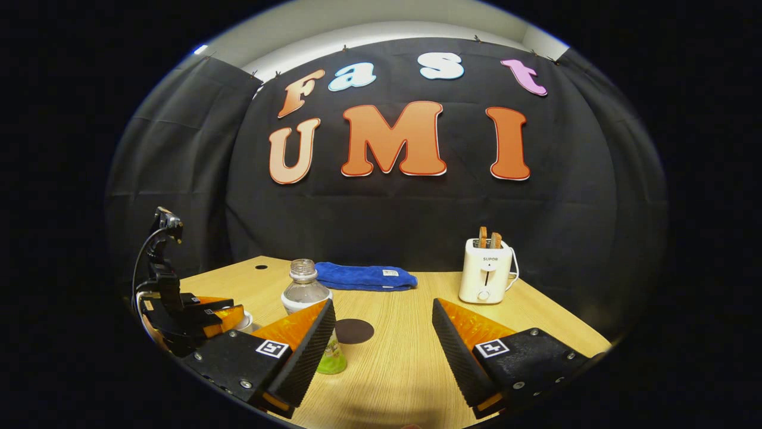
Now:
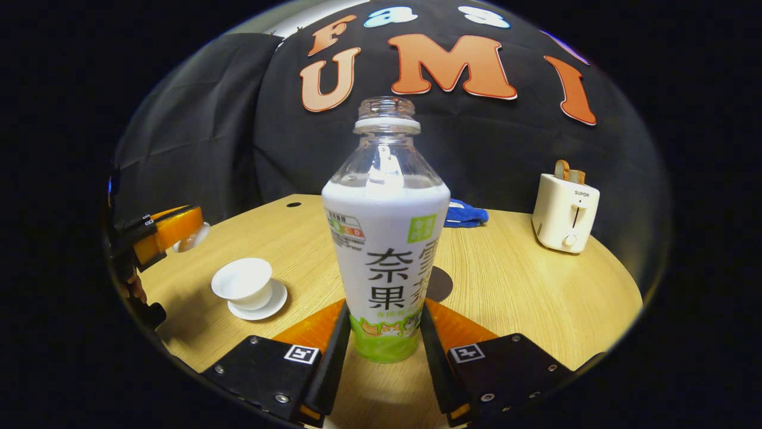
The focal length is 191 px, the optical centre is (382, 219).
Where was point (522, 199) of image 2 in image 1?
[454, 261]
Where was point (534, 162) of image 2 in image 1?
[462, 228]
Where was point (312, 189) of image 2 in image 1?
[275, 254]
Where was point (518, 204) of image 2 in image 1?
[450, 265]
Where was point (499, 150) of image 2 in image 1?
[429, 223]
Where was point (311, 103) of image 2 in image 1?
[277, 174]
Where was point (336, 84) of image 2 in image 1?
[298, 159]
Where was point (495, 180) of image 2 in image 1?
[426, 248]
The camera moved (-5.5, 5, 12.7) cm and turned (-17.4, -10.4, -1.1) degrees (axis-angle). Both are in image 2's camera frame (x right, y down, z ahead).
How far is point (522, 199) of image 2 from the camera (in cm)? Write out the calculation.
Match in image 1: (454, 261)
Lens distortion: too large to triangulate
Depth ~ 43.3 cm
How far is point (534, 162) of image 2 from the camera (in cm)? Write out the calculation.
Match in image 1: (462, 228)
Lens distortion: too large to triangulate
Depth ~ 36.3 cm
